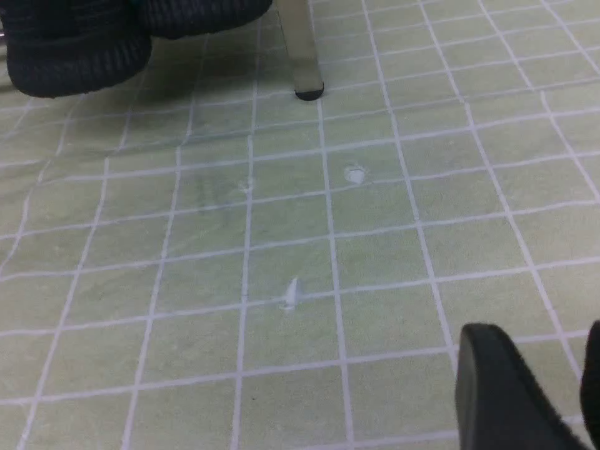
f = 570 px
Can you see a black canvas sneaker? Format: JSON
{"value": false}

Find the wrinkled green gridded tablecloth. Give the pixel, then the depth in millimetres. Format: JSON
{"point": [279, 237], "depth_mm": 321}

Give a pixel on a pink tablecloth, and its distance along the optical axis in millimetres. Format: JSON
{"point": null, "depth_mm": null}

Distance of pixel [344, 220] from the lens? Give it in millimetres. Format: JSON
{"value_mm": 322}

